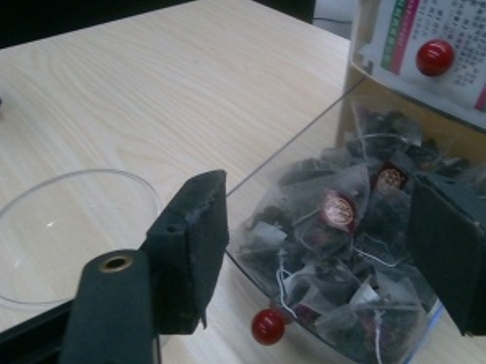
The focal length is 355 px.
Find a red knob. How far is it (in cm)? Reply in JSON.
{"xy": [267, 324], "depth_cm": 17.4}
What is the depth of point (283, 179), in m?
0.225
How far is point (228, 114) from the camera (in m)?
0.359
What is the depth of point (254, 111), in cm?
36.4
